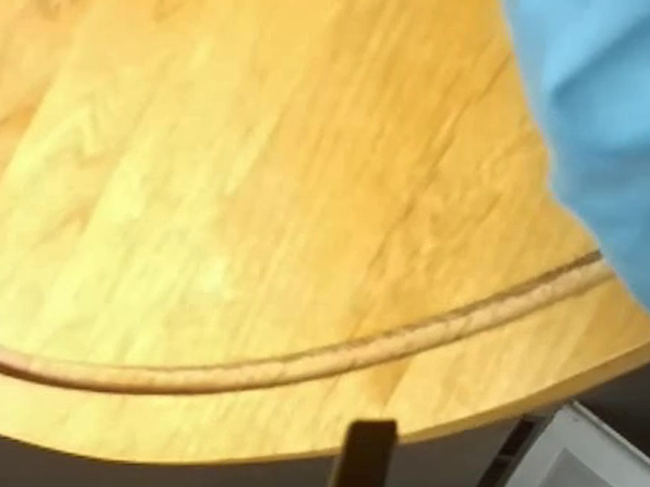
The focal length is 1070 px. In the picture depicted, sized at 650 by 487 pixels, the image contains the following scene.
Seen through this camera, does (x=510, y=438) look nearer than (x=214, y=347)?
No

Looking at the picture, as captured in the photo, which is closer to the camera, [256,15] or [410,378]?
[410,378]

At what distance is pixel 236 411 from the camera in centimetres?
30.1

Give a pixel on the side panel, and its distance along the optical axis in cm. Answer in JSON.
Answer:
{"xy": [210, 142], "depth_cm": 33.0}

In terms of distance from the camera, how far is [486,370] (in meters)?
0.255

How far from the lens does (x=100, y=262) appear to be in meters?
0.348

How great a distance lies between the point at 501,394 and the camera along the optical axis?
0.824 feet

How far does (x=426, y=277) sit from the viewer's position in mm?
271

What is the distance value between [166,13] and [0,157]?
0.270 ft

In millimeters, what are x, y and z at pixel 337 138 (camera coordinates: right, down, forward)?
(4, -29, 300)

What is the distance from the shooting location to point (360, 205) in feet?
0.950

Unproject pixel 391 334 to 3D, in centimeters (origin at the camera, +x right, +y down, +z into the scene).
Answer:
(1.7, 2.3, 27.6)

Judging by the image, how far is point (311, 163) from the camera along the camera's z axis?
0.997 ft

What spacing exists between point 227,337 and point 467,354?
79mm

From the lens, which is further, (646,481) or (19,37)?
(646,481)

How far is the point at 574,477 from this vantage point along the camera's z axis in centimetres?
246.0

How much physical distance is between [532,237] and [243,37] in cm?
12.1

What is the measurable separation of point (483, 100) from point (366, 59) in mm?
42
